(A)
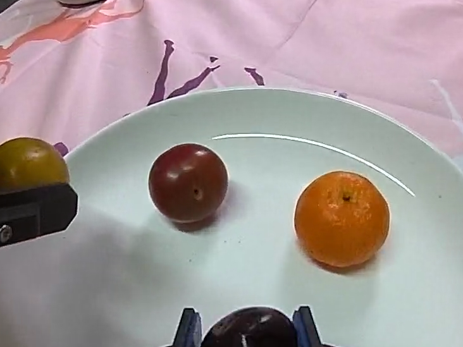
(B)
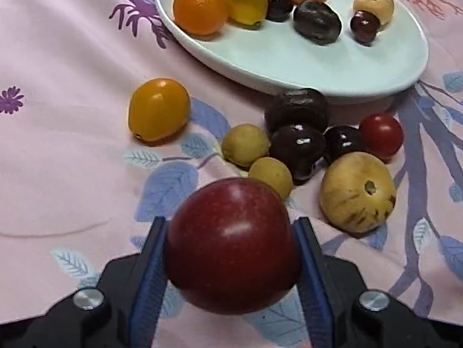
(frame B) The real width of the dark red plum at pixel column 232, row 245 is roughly 36 mm.
